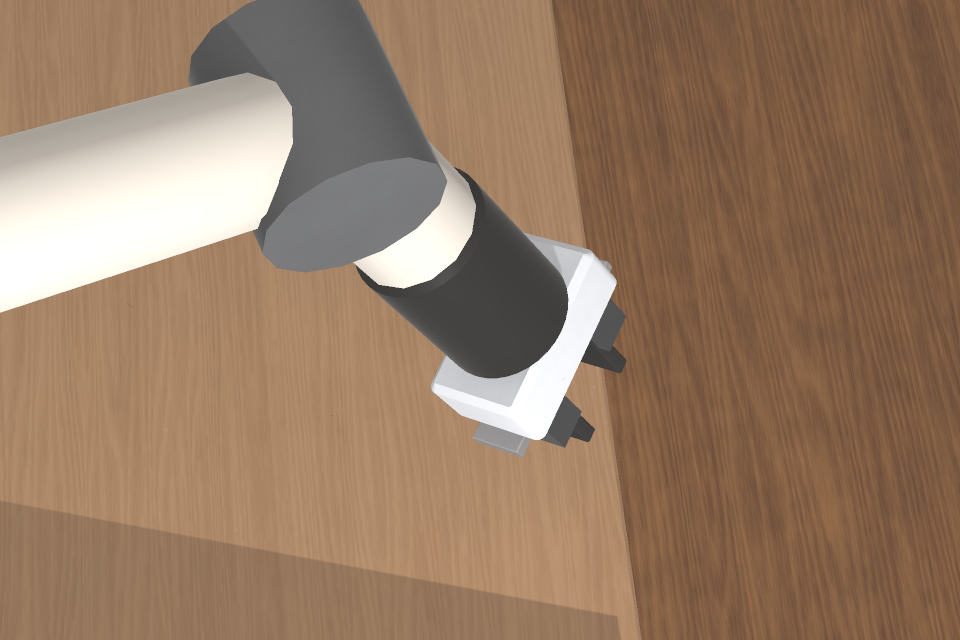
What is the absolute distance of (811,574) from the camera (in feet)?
5.675

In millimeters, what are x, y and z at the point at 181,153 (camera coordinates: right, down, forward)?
(-91, -51, 581)

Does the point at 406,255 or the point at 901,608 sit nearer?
the point at 406,255

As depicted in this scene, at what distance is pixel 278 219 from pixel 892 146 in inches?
54.88

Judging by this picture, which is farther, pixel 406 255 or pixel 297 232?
pixel 406 255

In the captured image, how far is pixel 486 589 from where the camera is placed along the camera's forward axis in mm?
1082

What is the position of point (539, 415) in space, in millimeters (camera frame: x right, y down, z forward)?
(24, 38, 751)

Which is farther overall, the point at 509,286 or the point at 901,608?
the point at 901,608

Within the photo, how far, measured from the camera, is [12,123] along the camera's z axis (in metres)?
1.207

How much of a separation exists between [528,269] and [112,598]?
46.7cm

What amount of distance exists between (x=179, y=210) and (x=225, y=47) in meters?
0.070

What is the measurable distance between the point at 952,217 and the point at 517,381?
4.022ft

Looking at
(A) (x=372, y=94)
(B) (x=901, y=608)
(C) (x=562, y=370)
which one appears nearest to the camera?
(A) (x=372, y=94)

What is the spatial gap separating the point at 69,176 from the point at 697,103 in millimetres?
1424

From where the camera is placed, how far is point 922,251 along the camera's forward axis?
1860 mm

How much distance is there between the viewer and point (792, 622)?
5.616 ft

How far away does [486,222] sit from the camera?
68.6 centimetres

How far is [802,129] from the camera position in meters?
1.916

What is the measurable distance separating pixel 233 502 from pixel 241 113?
539mm

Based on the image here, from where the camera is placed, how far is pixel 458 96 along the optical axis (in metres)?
1.213

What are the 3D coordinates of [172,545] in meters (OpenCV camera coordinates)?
(-0.177, 0.130, 1.094)

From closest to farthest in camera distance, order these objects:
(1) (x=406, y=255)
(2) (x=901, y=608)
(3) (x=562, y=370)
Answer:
(1) (x=406, y=255)
(3) (x=562, y=370)
(2) (x=901, y=608)

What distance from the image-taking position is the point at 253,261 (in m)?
1.167
